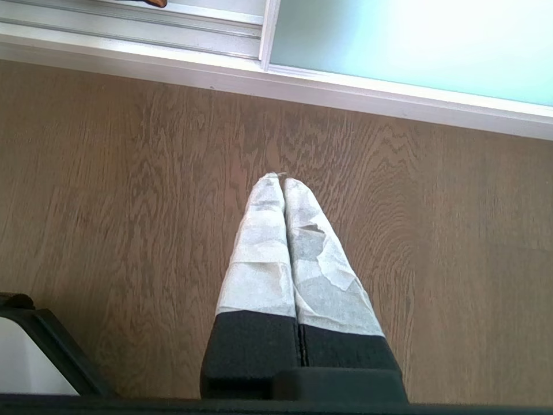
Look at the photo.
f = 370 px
- Work out how far the spot at pixel (71, 216) is from the camera's viewpoint. In cm, please.
- about 59.7cm
- Distance from camera to the spot at pixel (527, 160) minus distance to the spot at pixel (346, 39): what is it in cm?
- about 17.8cm
- Work out how far the spot at pixel (360, 82) is from the camera's viewpoint. In cm, please.
- about 62.7cm
- What's the camera's distance to the spot at pixel (97, 345) in cm?
- about 56.7cm
- In this picture, how far from the camera is the spot at pixel (362, 188) in cm?
- about 66.7cm
- Kindly provide the distance between the spot at pixel (362, 188) and the spot at pixel (346, 39). In cm, please.
- about 25.0cm
- distance camera the spot at pixel (165, 41)
In cm, please.
- about 61.1cm
